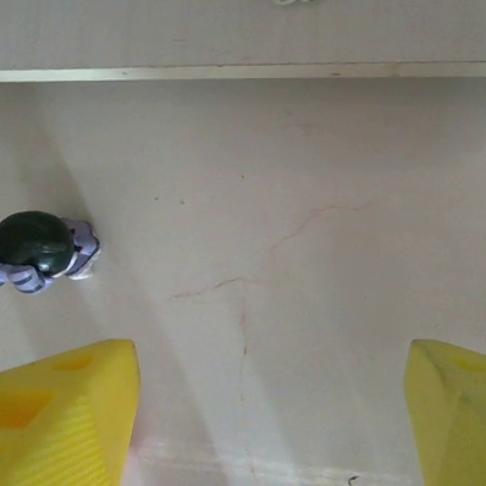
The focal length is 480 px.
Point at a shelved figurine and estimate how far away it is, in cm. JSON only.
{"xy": [37, 247], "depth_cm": 21.0}
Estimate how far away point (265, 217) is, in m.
0.241
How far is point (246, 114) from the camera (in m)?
0.247
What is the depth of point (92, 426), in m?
0.073
